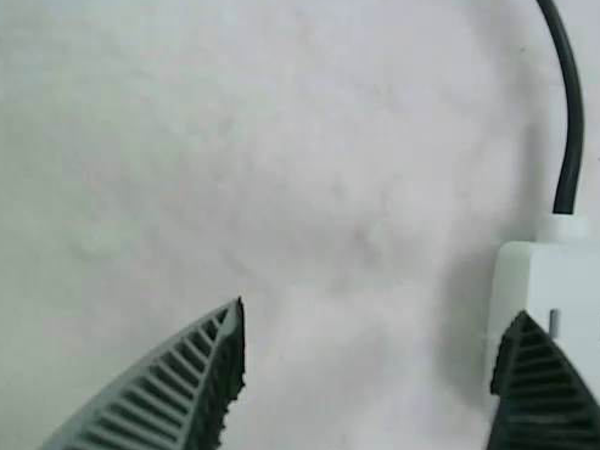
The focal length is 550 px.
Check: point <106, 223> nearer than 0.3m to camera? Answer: Yes.
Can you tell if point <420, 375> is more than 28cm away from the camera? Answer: No.
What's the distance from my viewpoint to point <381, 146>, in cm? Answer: Its depth is about 14.9cm.
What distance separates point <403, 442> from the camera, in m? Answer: About 0.151m from the camera.
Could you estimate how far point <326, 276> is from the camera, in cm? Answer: Roughly 15.0cm.
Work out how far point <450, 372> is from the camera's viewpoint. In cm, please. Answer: Roughly 15.0cm.
